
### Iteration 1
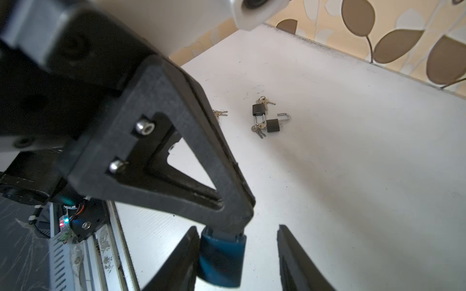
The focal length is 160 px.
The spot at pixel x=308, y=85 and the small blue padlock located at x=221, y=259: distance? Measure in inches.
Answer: Approx. 18.1 in.
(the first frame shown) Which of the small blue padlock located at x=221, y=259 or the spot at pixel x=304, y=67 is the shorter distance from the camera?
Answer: The small blue padlock located at x=221, y=259.
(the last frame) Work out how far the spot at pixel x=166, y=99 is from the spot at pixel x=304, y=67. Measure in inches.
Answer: Approx. 20.4 in.

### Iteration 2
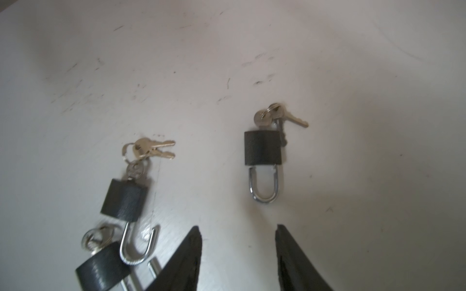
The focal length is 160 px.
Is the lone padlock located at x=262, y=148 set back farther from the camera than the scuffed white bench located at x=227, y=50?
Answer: No.
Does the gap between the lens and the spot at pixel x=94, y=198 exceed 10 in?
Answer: No.
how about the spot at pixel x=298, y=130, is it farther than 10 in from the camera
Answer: No.
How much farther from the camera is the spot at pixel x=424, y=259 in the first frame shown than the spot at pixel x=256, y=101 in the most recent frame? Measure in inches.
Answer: 2.7 in.
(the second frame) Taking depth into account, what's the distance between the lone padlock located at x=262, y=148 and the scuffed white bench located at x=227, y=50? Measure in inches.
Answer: Approx. 4.5 in.
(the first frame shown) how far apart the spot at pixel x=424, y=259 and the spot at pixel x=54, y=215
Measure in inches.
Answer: Approx. 26.0 in.
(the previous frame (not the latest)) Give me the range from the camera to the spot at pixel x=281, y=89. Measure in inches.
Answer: Approx. 18.0 in.
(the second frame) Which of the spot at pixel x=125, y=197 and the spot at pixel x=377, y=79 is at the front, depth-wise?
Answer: The spot at pixel x=125, y=197.
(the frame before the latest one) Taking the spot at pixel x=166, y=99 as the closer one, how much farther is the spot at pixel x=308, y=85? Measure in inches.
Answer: Approx. 15.0 in.
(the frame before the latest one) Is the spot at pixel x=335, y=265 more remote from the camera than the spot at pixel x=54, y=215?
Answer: No.
